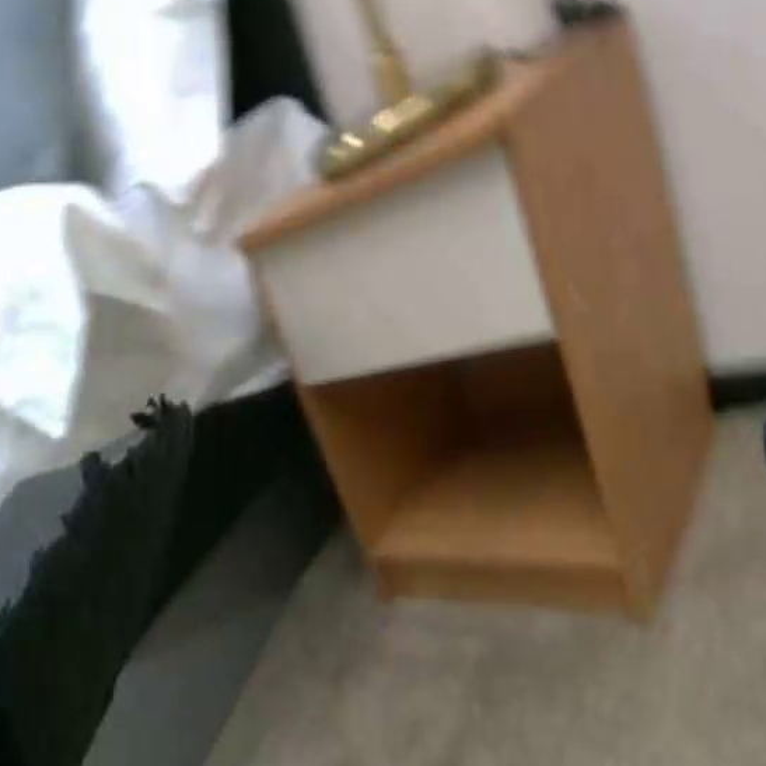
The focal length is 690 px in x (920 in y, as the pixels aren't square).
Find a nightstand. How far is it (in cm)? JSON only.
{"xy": [479, 303], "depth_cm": 67.7}
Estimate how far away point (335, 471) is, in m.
0.927
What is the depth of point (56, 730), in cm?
7.7
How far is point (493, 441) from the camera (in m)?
1.035
